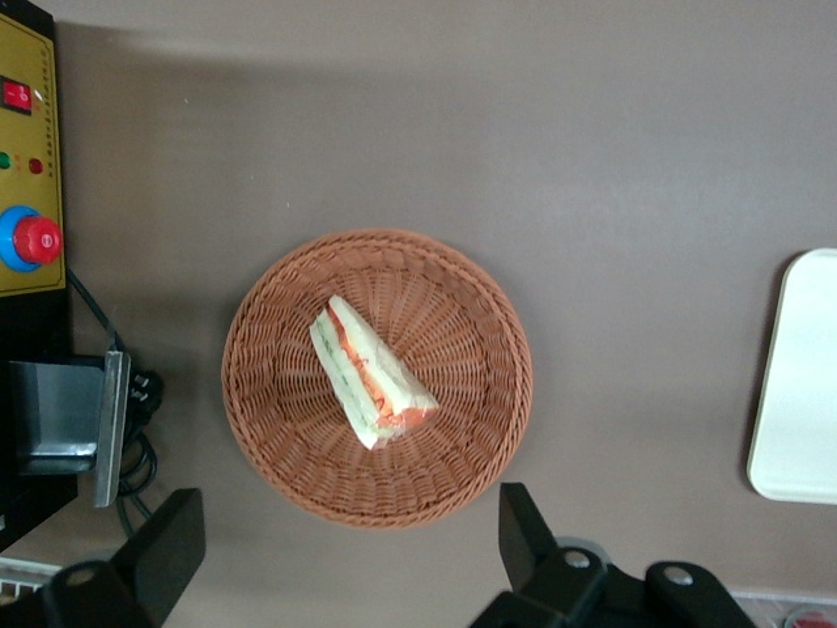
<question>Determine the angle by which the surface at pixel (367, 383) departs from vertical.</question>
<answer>about 48 deg</answer>
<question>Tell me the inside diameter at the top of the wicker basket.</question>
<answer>about 11 in</answer>
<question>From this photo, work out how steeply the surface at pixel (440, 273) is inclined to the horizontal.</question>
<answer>about 63 deg</answer>
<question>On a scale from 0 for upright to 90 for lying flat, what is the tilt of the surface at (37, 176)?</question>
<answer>about 2 deg</answer>
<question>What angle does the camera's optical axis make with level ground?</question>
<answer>about 82 deg</answer>
